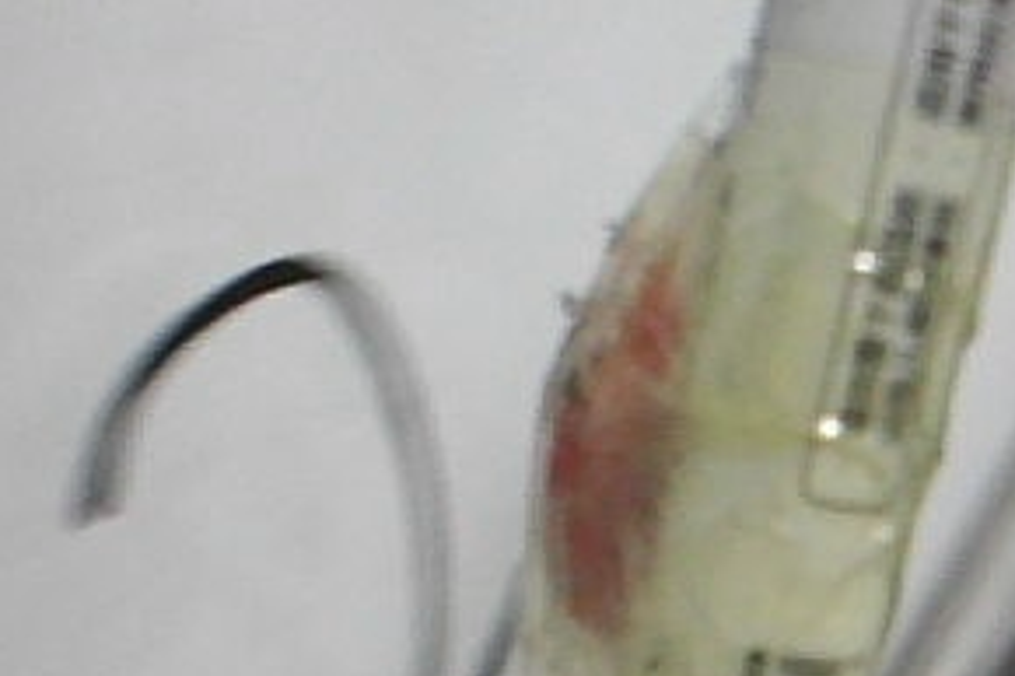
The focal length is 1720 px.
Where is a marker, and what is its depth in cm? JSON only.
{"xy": [764, 352], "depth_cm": 8.3}
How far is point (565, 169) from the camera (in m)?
0.216
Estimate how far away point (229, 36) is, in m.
0.185
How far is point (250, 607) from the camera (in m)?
0.195
